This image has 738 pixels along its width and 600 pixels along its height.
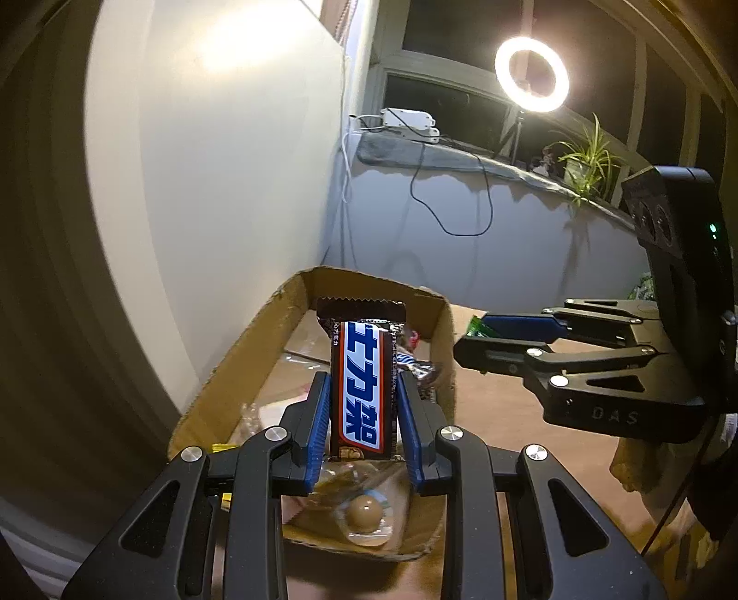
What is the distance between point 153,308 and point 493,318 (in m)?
0.21

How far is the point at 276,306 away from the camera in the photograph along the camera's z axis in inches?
10.41

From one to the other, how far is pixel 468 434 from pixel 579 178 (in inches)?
32.67

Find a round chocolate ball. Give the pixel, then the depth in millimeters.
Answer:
(365, 513), 153 millimeters

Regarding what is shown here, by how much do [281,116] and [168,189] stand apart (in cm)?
20.1

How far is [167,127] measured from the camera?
0.10 m

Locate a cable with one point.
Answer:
(490, 203)

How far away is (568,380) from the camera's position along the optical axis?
8.6 cm

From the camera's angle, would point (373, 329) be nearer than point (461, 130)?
Yes

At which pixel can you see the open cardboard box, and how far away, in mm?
[258,351], 237 mm

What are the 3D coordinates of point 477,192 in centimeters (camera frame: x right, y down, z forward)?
(29.7, -29.6, 65.7)

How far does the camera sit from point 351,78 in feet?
1.68

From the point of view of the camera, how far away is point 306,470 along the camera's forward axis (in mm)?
68

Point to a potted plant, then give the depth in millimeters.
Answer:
(586,162), 567 millimeters

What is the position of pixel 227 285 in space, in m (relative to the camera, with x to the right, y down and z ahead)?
(-0.124, -0.018, 0.236)

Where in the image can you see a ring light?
(531,74)

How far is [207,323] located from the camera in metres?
0.21

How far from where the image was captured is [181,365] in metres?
0.16

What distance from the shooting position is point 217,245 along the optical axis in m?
0.21

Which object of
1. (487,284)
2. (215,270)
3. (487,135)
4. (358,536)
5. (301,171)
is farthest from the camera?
(487,135)

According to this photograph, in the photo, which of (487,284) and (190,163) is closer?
(190,163)

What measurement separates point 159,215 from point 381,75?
1.39 meters
